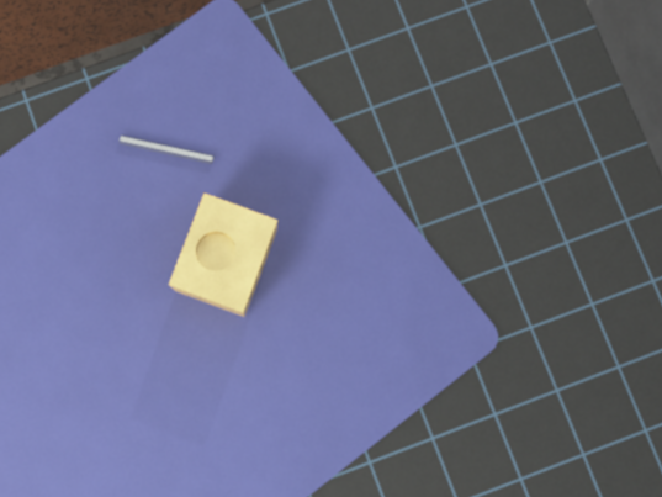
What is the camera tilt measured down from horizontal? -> around 82 deg
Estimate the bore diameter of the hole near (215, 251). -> around 1.0 in
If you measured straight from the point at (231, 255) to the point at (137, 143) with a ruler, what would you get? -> around 4.6 in
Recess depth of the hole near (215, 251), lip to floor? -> around 0.4 in
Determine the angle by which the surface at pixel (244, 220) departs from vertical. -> around 90 deg
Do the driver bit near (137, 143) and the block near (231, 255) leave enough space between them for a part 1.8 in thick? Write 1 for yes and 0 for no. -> 0
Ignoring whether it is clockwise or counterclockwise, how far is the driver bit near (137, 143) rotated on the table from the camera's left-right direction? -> around 12 deg
